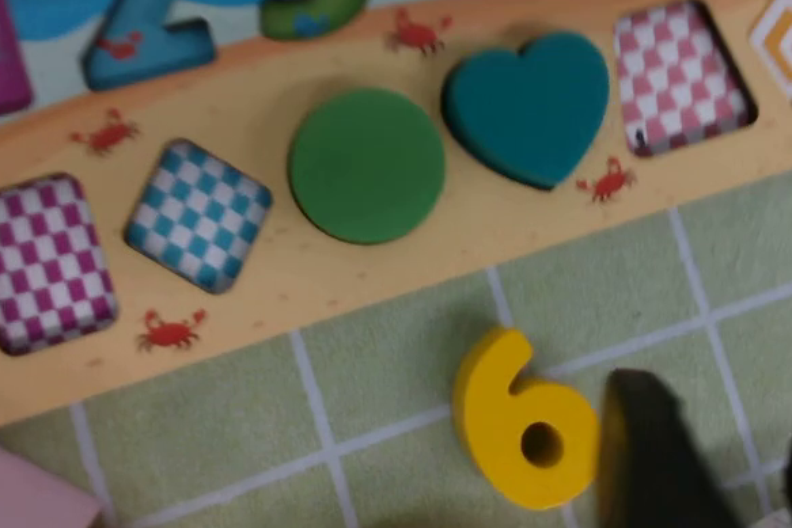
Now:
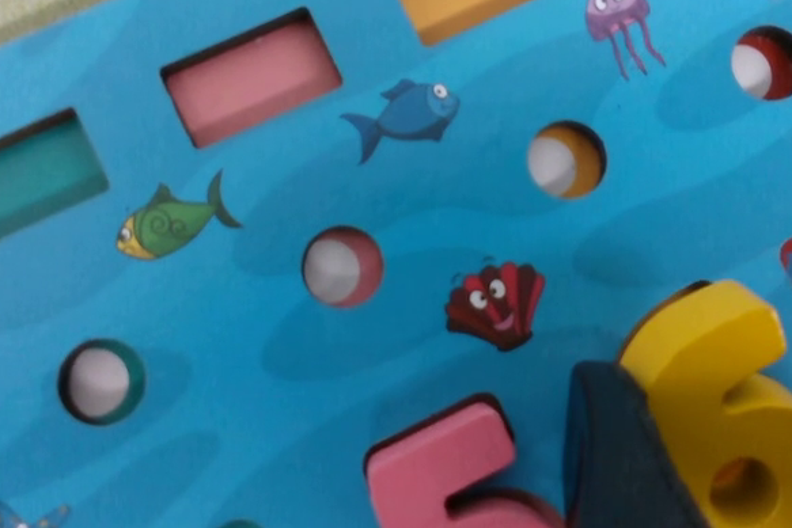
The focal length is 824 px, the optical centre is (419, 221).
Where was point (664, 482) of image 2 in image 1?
on the gripper
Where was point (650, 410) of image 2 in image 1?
on the gripper
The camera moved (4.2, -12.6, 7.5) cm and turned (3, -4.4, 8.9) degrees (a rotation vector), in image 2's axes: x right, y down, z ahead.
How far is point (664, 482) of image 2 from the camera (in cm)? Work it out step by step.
Same point in image 1: it moves with the camera, so can't triangulate
Depth: about 8.2 cm
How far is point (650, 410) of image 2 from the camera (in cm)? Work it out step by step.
Same point in image 1: it moves with the camera, so can't triangulate
Depth: about 10.1 cm
